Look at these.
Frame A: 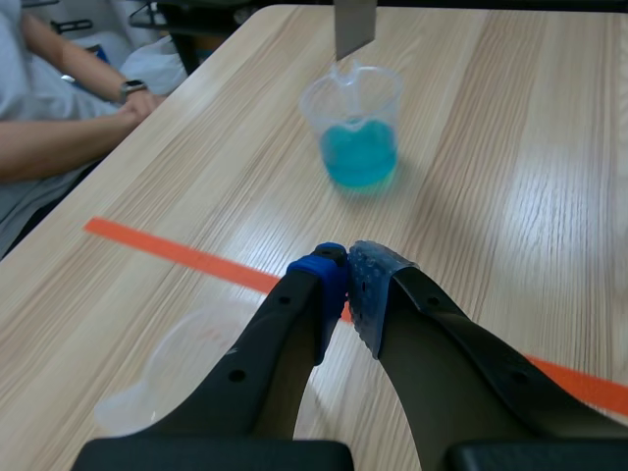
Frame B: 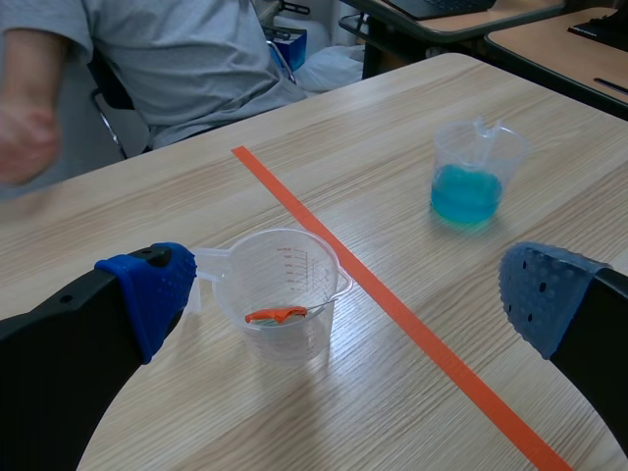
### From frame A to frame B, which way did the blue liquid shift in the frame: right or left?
Right

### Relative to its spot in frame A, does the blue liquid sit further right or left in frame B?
Right

